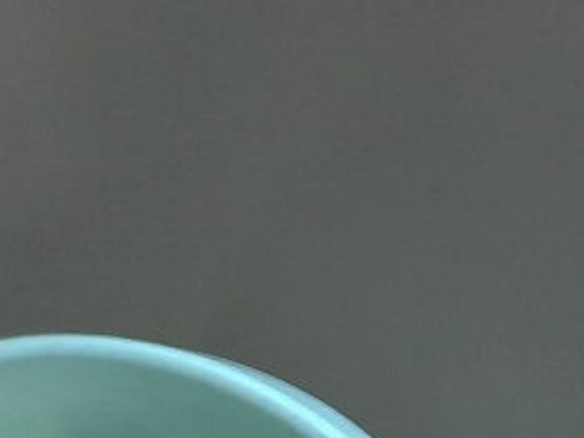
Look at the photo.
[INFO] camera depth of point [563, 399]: 0.178 m
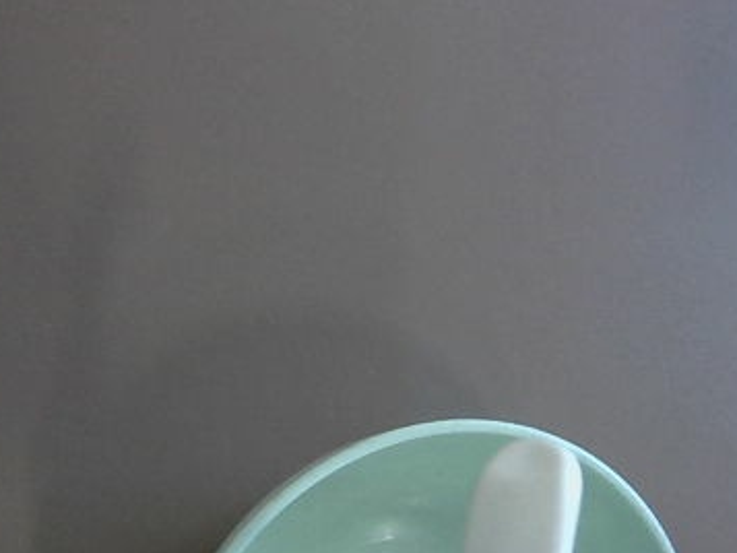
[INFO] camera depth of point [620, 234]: 0.301 m
